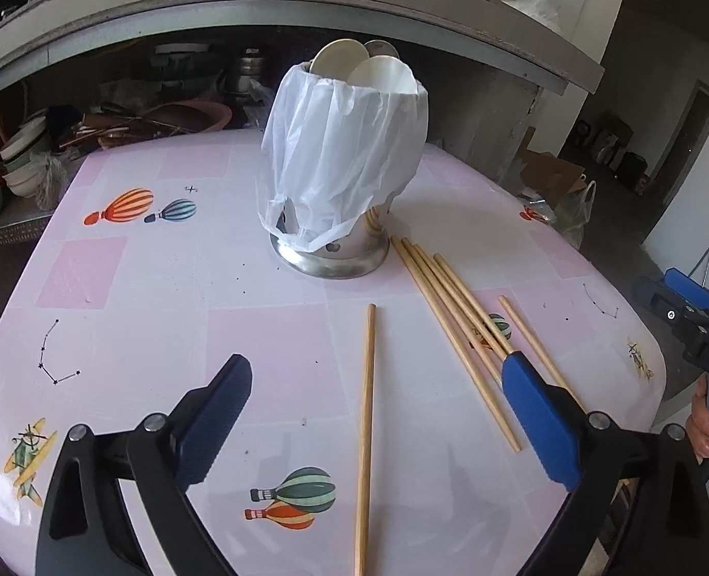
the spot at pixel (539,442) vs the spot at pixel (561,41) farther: The spot at pixel (561,41).
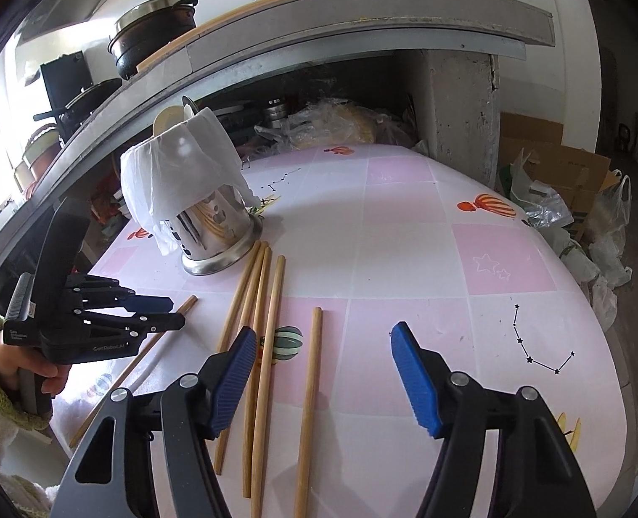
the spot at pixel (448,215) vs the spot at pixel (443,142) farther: The spot at pixel (443,142).
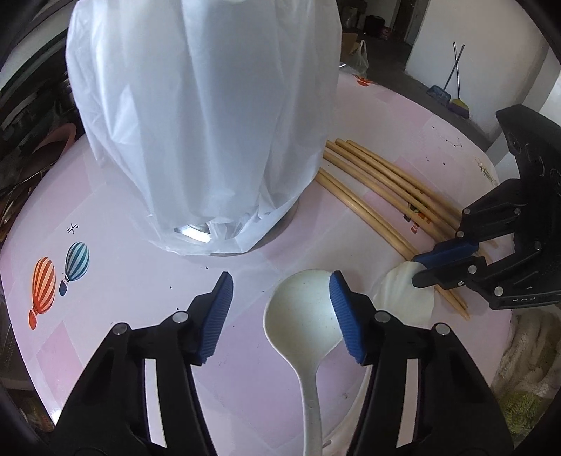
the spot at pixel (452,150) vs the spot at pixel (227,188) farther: The spot at pixel (452,150).
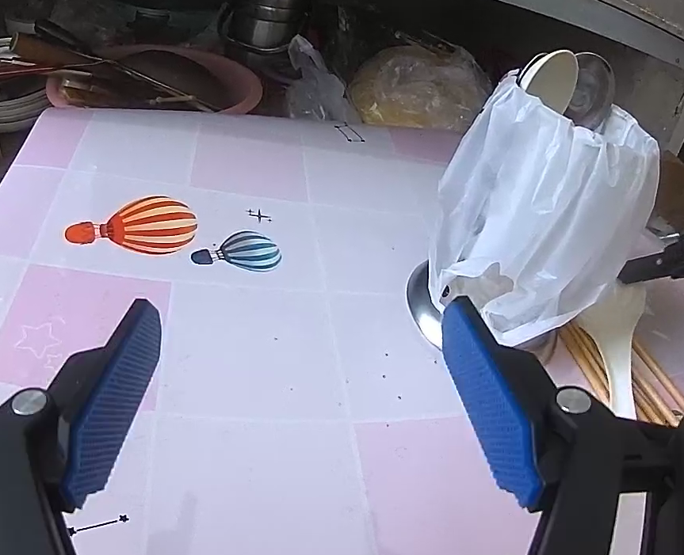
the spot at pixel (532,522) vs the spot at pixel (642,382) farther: The spot at pixel (642,382).
